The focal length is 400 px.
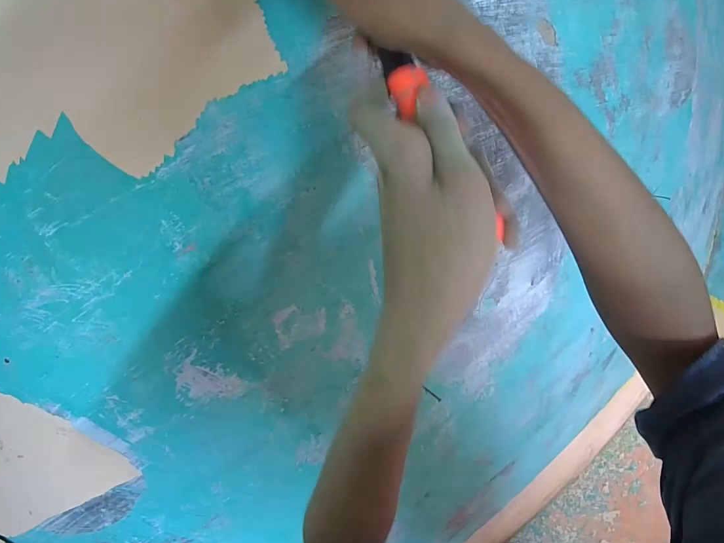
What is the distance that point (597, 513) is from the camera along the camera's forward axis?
63.15 inches

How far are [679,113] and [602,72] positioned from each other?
1.386 ft

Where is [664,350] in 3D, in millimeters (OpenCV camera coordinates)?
(189, 47, 199)

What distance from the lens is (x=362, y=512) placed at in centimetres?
25.6

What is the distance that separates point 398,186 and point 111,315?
0.283 meters

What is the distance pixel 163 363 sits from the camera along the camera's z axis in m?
0.353

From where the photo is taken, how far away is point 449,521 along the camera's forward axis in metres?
0.978

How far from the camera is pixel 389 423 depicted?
0.223 metres

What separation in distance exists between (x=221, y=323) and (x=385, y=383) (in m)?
0.225

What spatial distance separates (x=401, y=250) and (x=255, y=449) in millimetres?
400

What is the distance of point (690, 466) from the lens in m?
0.156

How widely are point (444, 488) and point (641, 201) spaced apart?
2.799ft

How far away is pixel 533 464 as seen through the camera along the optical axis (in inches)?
46.93

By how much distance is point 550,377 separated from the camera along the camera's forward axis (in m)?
0.895

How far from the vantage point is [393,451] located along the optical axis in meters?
0.237

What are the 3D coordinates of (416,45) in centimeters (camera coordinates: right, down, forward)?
(2.5, -12.2, 19.2)

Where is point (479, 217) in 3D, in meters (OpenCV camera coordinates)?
(0.053, -0.025, 0.176)
